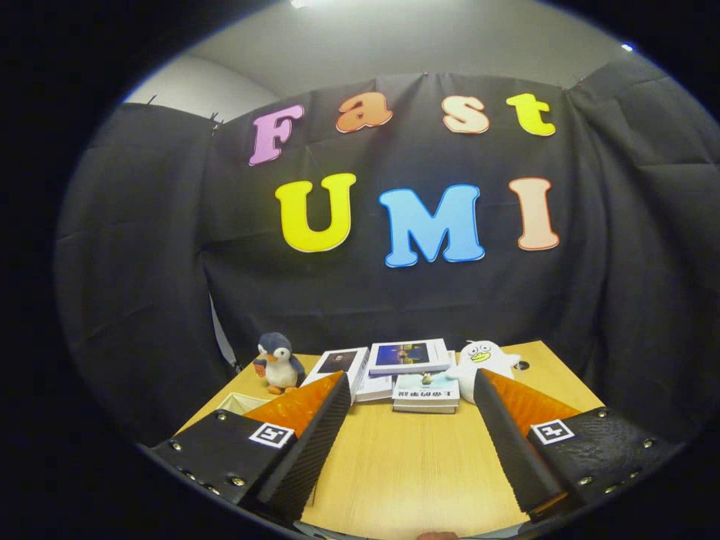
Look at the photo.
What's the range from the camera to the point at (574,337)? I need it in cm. 69.0 cm.
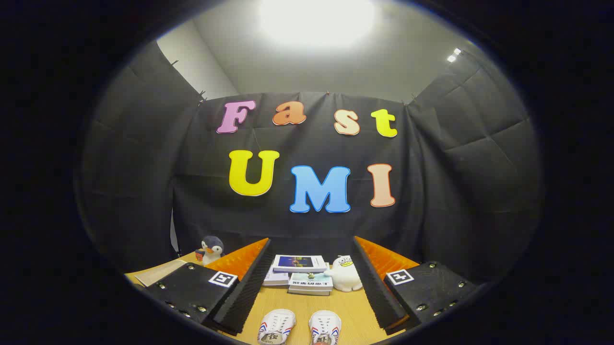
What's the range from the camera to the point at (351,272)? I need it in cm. 49.5 cm.
